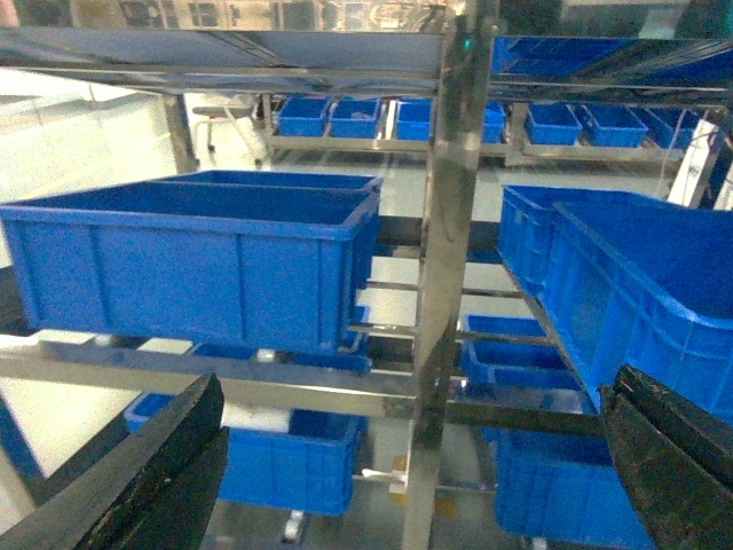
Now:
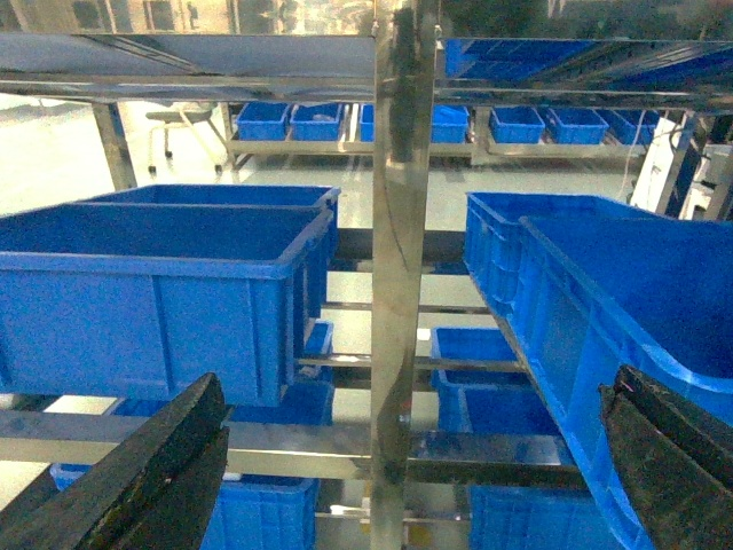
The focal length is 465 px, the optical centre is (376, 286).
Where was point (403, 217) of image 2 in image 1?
[458, 181]
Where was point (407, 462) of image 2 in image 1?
[446, 404]
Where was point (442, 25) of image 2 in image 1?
[499, 25]
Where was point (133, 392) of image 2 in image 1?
[209, 337]
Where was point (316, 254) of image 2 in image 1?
[367, 231]
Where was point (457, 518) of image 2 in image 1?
[482, 488]
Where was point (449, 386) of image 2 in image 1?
[479, 366]
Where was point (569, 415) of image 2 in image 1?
[592, 372]
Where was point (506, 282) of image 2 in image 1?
[538, 263]
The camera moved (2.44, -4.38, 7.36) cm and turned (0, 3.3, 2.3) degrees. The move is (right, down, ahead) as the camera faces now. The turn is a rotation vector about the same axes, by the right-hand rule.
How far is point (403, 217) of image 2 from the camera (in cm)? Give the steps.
In image 1: (458, 181)
Lens distortion: small
With the camera's turn undone = (458, 181) rotated by (0, -3.3, -2.3) degrees = (426, 179)
Shift in y = 179 - 217 = -38 px
Pixels from centre = 179 - 286 = -107 px
Depth = (focal length × move down - pixels from centre × move ahead) / shift = (465 × (-4.38) - (-107) × 7.36) / (-38) = (-2036.7 - (-787.52)) / (-38) = -1249.18 / (-38) = 32.9 cm
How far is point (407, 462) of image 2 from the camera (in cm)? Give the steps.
In image 1: (446, 404)
Lens distortion: small
With the camera's turn undone = (446, 404) rotated by (0, -3.3, -2.3) degrees = (423, 401)
Shift in y = 401 - 462 = -61 px
Pixels from centre = 401 - 286 = 115 px
Depth = (focal length × move down - pixels from centre × move ahead) / shift = (465 × (-4.38) - 115 × 7.36) / (-61) = (-2036.7 - 846.4) / (-61) = -2883.1 / (-61) = 47.3 cm
